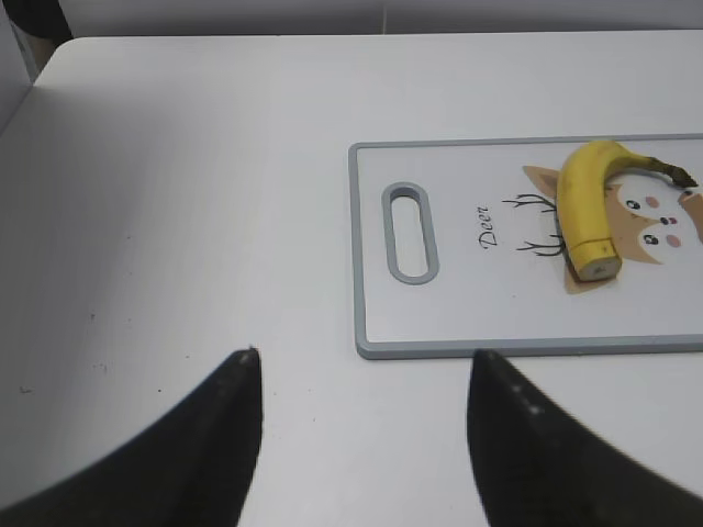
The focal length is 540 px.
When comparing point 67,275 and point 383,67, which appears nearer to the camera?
point 67,275

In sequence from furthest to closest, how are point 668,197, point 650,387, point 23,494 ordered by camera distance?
point 668,197 > point 650,387 > point 23,494

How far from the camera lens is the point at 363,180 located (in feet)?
1.627

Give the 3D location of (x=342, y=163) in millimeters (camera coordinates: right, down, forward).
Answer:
(-12, -80, 519)

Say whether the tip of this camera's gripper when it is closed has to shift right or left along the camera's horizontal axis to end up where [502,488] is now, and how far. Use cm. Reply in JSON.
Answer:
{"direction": "right", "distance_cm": 2.4}

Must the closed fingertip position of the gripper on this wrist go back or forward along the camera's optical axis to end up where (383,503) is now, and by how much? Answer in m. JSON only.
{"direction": "forward", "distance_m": 0.204}

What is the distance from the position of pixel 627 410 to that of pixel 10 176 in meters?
0.552

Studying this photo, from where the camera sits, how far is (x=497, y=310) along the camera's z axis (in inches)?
15.92

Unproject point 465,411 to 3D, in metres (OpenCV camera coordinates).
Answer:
(0.073, 0.110, 0.360)

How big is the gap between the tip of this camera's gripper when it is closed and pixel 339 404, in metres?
0.255

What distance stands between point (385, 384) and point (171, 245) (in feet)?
0.704

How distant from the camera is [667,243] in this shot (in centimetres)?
44.4

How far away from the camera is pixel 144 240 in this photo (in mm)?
456

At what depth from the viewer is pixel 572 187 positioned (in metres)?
0.445

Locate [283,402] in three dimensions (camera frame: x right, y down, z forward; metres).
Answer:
(-0.048, 0.106, 0.364)

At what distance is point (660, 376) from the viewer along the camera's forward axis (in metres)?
0.377

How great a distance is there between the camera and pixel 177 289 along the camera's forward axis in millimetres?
424

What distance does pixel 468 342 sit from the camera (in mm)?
388

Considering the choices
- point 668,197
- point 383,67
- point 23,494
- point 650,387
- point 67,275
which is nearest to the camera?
point 23,494

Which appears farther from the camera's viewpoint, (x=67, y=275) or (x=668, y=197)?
(x=668, y=197)

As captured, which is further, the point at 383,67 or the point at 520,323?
the point at 383,67

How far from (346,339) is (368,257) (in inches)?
2.98

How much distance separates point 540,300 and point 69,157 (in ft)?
1.472

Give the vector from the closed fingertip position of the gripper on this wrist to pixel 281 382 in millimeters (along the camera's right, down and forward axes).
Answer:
(-53, 62, 253)

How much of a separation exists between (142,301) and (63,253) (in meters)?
0.091

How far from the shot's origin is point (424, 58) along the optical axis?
63.5cm

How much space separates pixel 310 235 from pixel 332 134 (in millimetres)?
136
